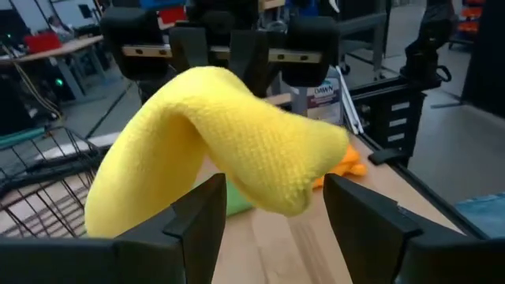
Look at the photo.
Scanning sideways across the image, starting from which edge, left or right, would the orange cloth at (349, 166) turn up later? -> left
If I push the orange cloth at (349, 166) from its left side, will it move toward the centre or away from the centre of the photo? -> away from the centre
